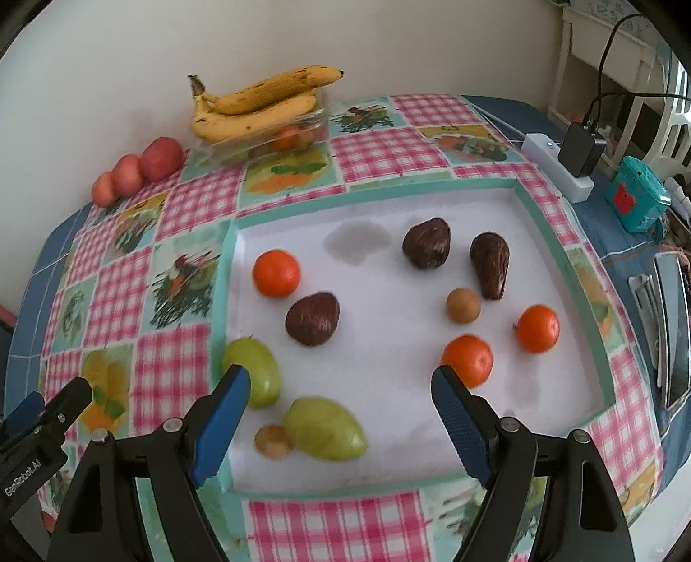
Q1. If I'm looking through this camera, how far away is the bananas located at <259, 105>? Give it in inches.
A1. 12.4

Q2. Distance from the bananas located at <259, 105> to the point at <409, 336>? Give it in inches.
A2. 13.7

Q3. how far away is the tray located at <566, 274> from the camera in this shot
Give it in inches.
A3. 7.3

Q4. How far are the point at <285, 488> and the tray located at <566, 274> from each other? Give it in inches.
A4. 11.1

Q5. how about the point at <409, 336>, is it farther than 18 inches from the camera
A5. Nope

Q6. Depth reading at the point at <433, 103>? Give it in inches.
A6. 15.3

